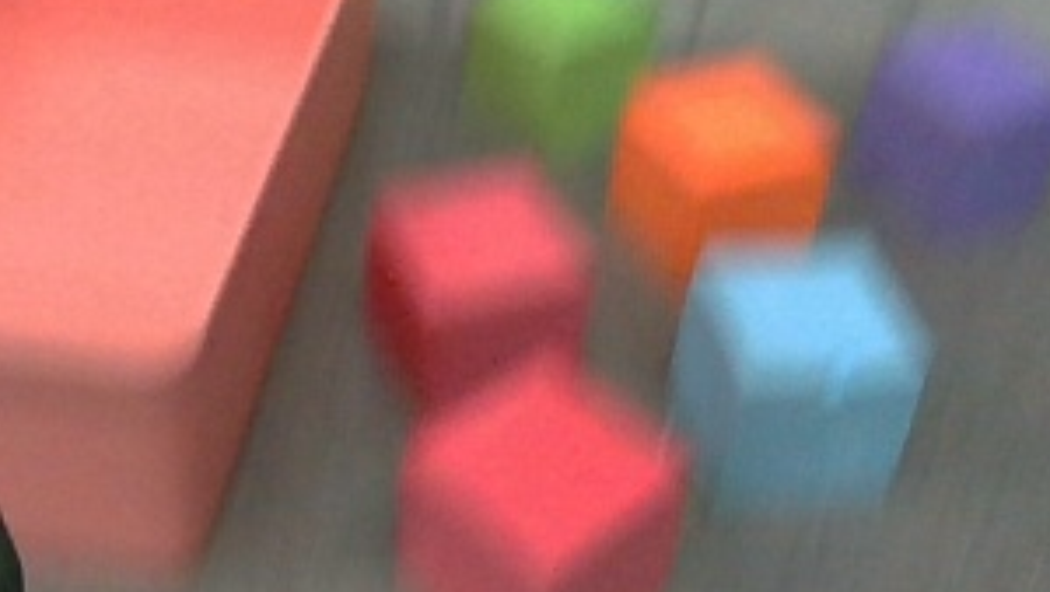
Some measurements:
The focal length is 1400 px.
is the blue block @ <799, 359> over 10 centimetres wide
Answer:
No
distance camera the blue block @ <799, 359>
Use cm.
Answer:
42.7 centimetres
